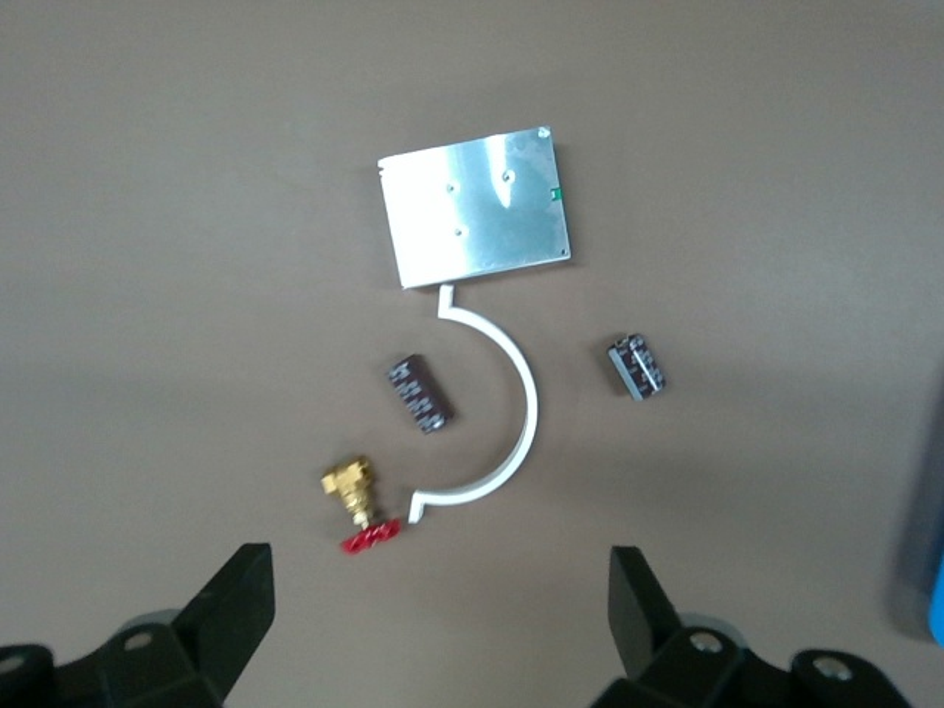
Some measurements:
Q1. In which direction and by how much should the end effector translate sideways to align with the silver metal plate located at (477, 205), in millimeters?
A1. Estimate: 10 mm right.

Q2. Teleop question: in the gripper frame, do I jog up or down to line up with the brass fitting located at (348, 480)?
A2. Go down.

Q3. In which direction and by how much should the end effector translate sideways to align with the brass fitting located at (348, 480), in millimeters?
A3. Estimate: 97 mm left.

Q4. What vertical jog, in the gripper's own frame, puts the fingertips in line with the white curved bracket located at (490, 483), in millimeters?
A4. The gripper should go 65 mm down.

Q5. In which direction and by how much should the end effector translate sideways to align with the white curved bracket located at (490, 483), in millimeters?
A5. Estimate: 21 mm right.

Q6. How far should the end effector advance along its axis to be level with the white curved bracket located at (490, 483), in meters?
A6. Around 0.301 m forward.

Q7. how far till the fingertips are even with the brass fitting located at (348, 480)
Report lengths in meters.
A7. 0.308 m ahead.

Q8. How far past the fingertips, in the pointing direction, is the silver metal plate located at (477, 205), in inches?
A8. 10.9 in from the fingertips.

